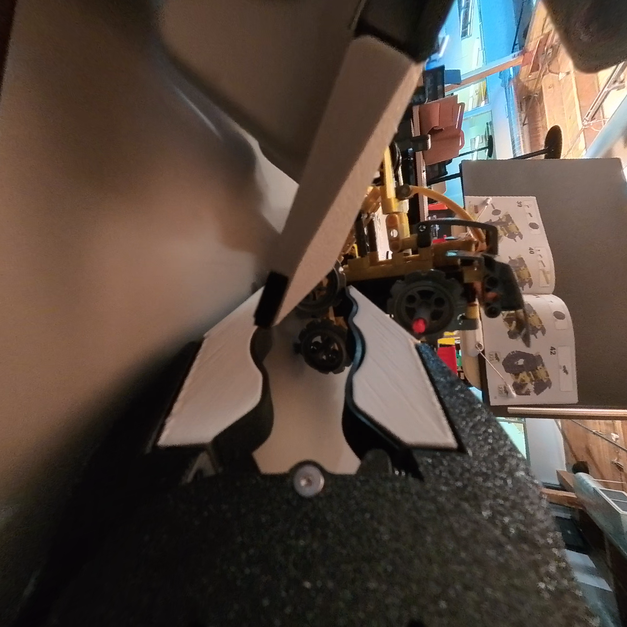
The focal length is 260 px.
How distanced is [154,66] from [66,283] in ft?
0.300

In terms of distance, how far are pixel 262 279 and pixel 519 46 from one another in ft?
23.651

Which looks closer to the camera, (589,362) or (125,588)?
(125,588)

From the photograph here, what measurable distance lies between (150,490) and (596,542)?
7638 mm

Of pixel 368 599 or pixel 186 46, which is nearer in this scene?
pixel 368 599

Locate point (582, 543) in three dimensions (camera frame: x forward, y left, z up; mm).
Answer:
(4850, -4964, -4242)

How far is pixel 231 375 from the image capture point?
8.0 centimetres

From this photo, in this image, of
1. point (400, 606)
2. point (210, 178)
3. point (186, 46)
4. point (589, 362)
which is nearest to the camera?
point (400, 606)

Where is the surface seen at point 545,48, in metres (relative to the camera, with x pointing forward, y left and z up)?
(4.469, -3.937, 4.508)

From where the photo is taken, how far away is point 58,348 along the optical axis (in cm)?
7.1

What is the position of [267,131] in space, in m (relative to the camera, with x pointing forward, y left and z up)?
(0.063, 0.011, 0.044)

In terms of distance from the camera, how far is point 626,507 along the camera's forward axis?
356.2 cm

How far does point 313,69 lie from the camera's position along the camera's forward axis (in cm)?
6.1

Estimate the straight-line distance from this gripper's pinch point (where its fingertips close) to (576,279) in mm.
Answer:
524

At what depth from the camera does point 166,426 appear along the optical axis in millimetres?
66

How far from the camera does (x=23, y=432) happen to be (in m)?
0.064

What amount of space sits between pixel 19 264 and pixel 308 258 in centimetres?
7.2

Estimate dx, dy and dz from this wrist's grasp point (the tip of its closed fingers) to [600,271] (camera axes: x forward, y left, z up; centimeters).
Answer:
(28.6, -47.8, 5.6)

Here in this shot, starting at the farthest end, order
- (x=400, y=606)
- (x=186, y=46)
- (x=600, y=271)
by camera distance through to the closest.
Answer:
(x=600, y=271) → (x=186, y=46) → (x=400, y=606)

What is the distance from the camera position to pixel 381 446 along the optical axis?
67 millimetres

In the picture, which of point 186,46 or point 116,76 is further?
point 116,76

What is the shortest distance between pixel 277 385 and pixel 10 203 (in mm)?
130

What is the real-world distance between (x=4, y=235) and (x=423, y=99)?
2.577 metres

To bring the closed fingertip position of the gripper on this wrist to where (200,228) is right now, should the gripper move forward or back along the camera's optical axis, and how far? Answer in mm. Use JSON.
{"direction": "back", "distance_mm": 37}

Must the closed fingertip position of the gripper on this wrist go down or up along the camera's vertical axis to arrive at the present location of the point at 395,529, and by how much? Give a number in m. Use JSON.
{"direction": "down", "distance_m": 0.052}

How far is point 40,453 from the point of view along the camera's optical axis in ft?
0.218

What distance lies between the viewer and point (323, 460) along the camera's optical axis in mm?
211
